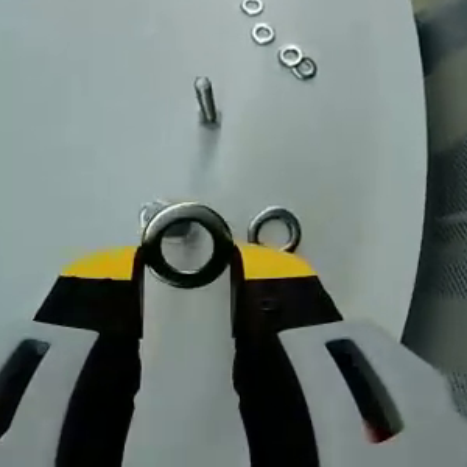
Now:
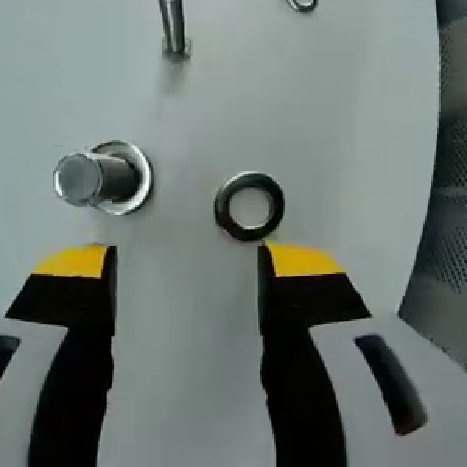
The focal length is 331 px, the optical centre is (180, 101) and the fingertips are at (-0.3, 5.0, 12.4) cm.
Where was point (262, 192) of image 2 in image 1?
[283, 223]
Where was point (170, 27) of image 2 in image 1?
[204, 107]
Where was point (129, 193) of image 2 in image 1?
[183, 230]
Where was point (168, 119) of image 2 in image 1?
[209, 173]
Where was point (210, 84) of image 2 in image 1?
[239, 144]
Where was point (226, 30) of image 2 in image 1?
[245, 101]
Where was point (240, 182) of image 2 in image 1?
[266, 216]
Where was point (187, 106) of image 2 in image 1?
[223, 162]
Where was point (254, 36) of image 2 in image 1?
[268, 104]
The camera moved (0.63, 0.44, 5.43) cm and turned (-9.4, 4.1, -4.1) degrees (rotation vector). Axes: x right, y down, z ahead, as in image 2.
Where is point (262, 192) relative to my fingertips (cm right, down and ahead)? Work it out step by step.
In image 1: (283, 223)
Lens distortion: too large to triangulate
Depth ≈ 16.4 cm
Right of the camera ≈ 4.3 cm
Down from the camera ≈ 4.8 cm
Offset = (right, down, depth) − fingertips = (4.3, 4.8, 16.4) − (-0.3, 5.0, 12.4) = (4.6, -0.2, 4.0) cm
If I closed now, would that point be between the fingertips? no
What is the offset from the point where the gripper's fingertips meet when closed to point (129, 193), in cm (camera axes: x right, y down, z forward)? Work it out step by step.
In image 1: (183, 230)
Lens distortion: small
Without the rotation = (183, 230) rotated by (9.4, -4.1, 4.1) degrees = (153, 170)
Shift in x = 153 − 129 = 24 px
Pixels from centre = 153 − 180 = -27 px
Depth = (focal length × move right − pixels from centre × move ahead) ÷ shift = (331 × 0.63 − (-27) × 5.43) ÷ 24 = (208.53 − (-146.61)) ÷ 24 = 355.14 ÷ 24 = 14.8 cm
Right of the camera ≈ -2.3 cm
Down from the camera ≈ 4.3 cm
Offset = (right, down, depth) − fingertips = (-2.3, 4.3, 14.8) − (-0.3, 5.0, 12.4) = (-2.0, -0.7, 2.4) cm
If I closed now, would that point be between the fingertips? no
